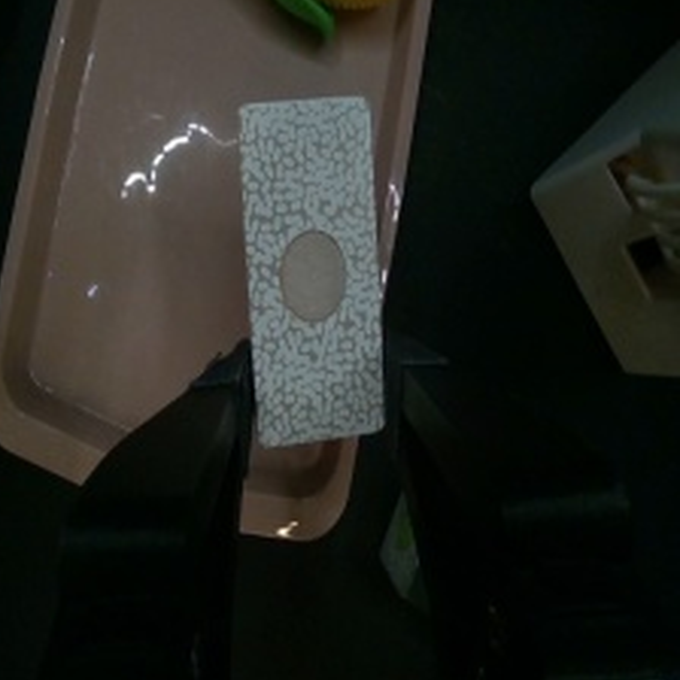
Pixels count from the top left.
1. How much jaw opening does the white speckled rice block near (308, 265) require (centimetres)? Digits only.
3.3
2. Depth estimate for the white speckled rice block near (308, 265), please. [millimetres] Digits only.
126
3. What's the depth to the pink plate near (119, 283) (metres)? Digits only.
0.209
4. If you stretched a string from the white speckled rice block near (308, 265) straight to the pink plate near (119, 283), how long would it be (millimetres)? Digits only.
115
